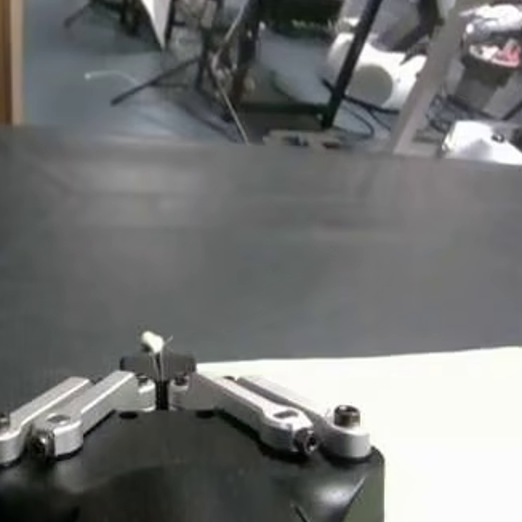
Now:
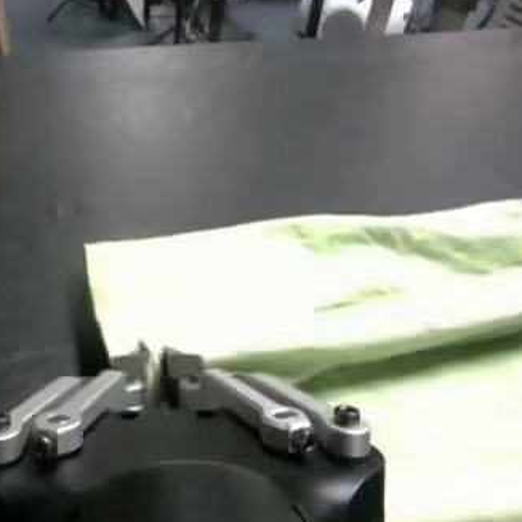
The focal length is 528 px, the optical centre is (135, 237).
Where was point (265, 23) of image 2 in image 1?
[289, 63]
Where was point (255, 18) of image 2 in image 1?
[280, 57]
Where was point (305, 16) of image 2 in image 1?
[335, 69]
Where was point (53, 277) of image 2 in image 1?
out of view
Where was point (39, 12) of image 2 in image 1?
[56, 14]
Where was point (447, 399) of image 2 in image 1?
out of view
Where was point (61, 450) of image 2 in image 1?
moved
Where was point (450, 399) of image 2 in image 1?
out of view
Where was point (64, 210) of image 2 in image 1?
out of view
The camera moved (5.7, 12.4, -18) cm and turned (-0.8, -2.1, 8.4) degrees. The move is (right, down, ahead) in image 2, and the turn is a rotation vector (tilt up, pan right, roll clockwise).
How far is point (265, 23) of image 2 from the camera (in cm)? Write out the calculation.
Match in image 1: (289, 63)
Lens distortion: small
Corrected for the turn = (289, 63) rotated by (0.8, 2.1, -8.4) degrees = (283, 30)
Parallax in x = 283 − 265 = 18 px
Pixels from centre = 283 − 135 = 148 px
Depth = (focal length × move right − pixels from centre × move ahead) / parallax = (528 × 5.7 − 148 × (-18)) / 18 = (3009.6 − (-2664)) / 18 = 5673.6 / 18 = 315.2 cm
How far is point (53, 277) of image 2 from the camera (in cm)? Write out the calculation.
Match in image 1: out of view, so can't triangulate
Estimated depth ≈ 30.4 cm
